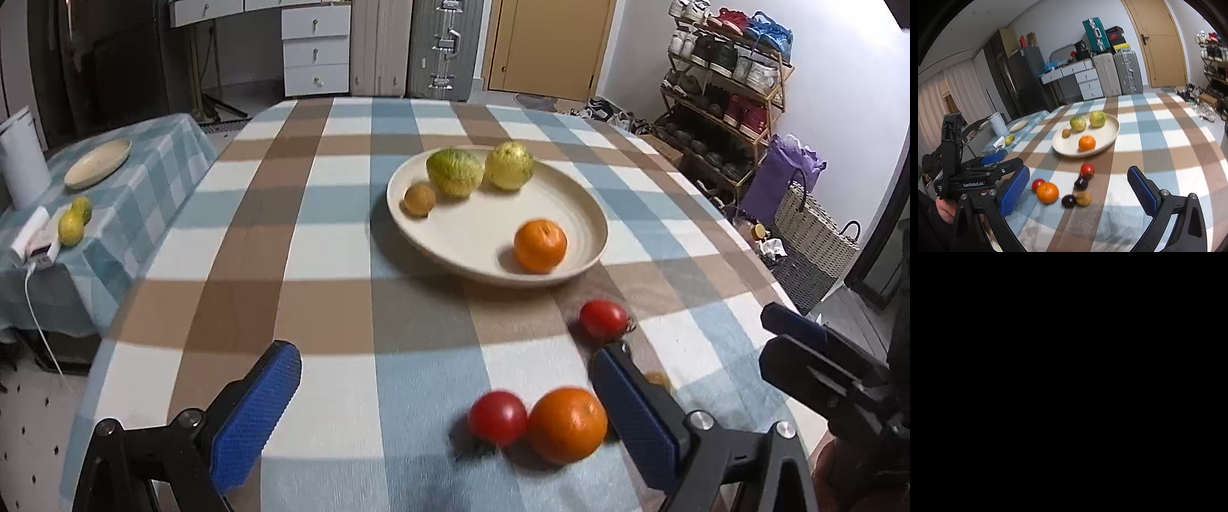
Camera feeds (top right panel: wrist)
How much more remote from the camera is point column 1043, row 58 than point column 1167, row 149? Give it in centimetres.

188.3cm

Is the cream plate at column 1109, row 121 at less than 20cm from the camera?

No

What distance is the brown fruit at column 1084, row 199 from the camera at? Give it in centimetres.

16.7cm

Going by depth from the camera, is point column 1101, row 63 the nearer one relative to the orange at column 1087, row 143?

No

